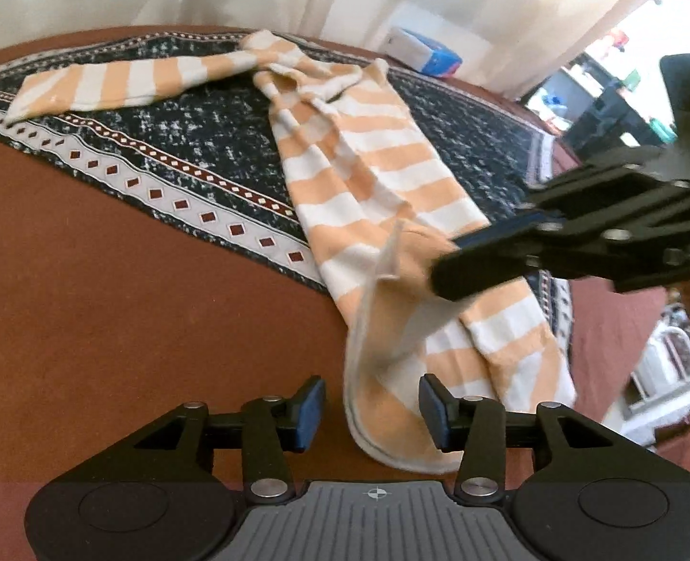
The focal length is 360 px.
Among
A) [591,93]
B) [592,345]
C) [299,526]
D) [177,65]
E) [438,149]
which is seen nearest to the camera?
[299,526]

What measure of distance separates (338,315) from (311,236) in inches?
2.12

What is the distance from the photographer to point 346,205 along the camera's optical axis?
9.55 inches

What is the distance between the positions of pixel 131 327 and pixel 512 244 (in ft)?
0.57

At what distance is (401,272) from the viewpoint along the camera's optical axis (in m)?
0.14

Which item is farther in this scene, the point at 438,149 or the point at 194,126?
the point at 438,149

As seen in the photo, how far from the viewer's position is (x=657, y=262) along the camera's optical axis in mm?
78

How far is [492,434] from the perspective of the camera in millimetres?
75

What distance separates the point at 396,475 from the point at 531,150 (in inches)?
24.63

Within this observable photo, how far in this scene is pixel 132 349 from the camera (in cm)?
15.2

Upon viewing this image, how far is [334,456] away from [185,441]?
110 millimetres

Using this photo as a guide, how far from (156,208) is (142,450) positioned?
173 millimetres

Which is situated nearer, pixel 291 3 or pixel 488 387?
pixel 488 387

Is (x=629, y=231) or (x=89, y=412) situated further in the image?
(x=89, y=412)

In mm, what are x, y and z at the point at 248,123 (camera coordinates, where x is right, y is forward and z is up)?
(-84, 280, 134)

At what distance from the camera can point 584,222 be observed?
0.10 metres

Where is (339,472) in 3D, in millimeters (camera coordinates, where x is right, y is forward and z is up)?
(-4, 161, -95)

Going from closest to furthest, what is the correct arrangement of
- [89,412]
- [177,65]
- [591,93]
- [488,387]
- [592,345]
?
[89,412]
[488,387]
[177,65]
[592,345]
[591,93]

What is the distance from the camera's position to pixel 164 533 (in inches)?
1.66

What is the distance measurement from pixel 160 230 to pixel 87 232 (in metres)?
0.05

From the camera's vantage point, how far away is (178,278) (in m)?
0.18

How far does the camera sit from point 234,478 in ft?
0.46

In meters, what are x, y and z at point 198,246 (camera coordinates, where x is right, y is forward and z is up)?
(-0.086, 0.199, 0.021)
